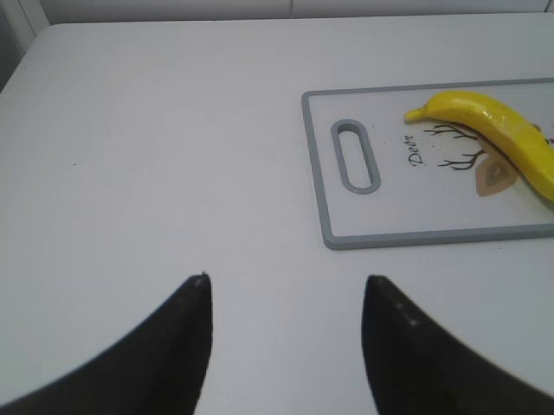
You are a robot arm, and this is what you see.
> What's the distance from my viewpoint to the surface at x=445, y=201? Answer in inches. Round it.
16 inches
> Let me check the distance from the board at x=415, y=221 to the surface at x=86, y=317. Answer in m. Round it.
0.30 metres
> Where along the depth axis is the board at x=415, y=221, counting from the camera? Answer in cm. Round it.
40 centimetres
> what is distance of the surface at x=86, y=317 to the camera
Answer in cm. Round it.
35 centimetres
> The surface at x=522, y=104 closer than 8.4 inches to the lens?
No
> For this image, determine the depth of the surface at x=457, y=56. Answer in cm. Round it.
58 centimetres
